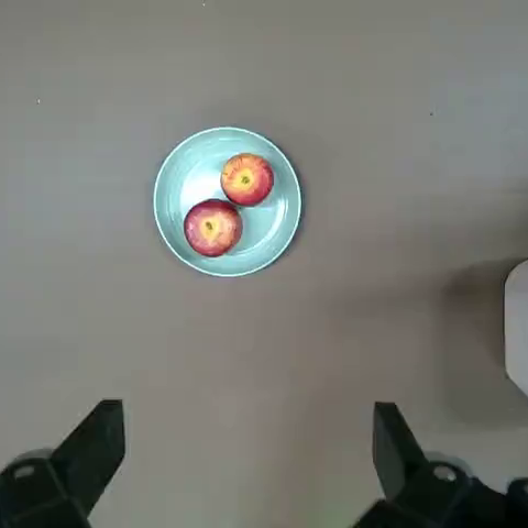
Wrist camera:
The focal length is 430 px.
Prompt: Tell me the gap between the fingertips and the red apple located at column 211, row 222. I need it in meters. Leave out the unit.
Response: 0.404

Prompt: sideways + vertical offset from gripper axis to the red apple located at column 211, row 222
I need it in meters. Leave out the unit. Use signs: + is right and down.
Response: [-0.076, -0.061]

